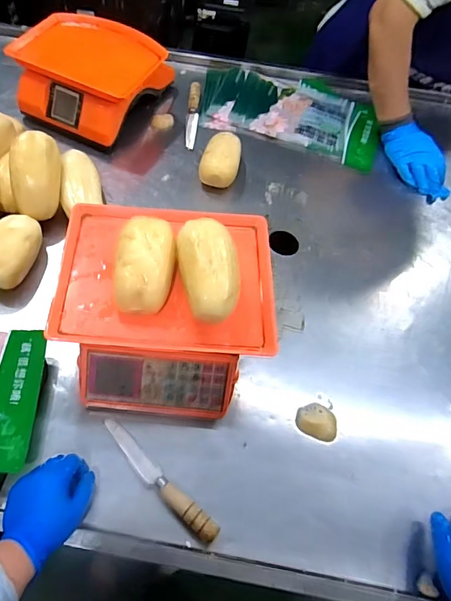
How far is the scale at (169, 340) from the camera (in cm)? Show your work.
Edge pixels: (48, 313), (276, 313)
Physical span parallel to the image plane: about 34.5 cm
Span in the image = 276 - 48 = 228 px
Focal length: about 420 px
Depth = focal length * physical span / span in the image = 420 * 34.5 / 228 = 63.6 cm
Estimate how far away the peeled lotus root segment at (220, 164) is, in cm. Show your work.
Edge pixels: (220, 132), (219, 190)
Physical span parallel to the image plane: about 11.8 cm
Span in the image = sqrt((220 - 219)^2 + (190 - 132)^2) = 58 px
Depth = focal length * physical span / span in the image = 420 * 11.8 / 58 = 85.4 cm
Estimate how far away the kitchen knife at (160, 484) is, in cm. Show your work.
Edge pixels: (104, 426), (215, 539)
Physical span parallel to the image plane: about 21.1 cm
Span in the image = sqrt((215 - 104)^2 + (539 - 426)^2) = 158 px
Depth = focal length * physical span / span in the image = 420 * 21.1 / 158 = 56.1 cm
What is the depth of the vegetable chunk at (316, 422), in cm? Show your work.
Edge pixels: (295, 422), (337, 422)
Physical span parallel to the image plane: about 6.2 cm
Span in the image = 337 - 295 = 42 px
Depth = focal length * physical span / span in the image = 420 * 6.2 / 42 = 62.0 cm
